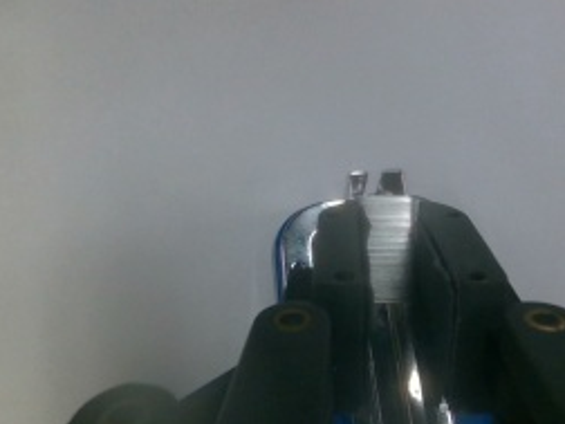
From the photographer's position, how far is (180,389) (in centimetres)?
14.5

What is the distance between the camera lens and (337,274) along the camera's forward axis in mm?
79

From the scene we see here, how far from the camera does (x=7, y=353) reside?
15.5cm

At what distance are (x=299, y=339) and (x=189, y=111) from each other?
0.136 meters

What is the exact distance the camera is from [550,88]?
178 mm

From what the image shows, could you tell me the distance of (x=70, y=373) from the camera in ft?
0.494

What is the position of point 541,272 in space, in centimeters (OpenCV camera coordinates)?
(8.5, 2.0, 14.9)

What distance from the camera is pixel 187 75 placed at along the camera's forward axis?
0.192 m

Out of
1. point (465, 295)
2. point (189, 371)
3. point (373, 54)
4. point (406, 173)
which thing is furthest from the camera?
point (373, 54)

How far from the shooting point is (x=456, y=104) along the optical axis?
7.02 inches

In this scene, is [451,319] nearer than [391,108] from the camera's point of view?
Yes

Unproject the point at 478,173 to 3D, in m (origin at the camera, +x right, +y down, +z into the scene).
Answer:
(0.070, -0.014, 0.166)

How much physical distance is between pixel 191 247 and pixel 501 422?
115 mm

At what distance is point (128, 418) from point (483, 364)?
0.050m

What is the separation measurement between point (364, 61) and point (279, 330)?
5.76 inches

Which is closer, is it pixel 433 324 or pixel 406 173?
pixel 433 324

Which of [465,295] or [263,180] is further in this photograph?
[263,180]

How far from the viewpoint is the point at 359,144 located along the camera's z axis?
174mm

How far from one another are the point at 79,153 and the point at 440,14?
15.1 centimetres

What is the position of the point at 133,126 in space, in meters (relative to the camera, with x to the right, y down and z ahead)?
(-0.053, -0.031, 0.184)

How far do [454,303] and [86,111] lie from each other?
0.161 meters

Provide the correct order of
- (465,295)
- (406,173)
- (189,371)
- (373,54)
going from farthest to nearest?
(373,54) → (406,173) → (189,371) → (465,295)

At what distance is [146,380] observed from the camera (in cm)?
14.7
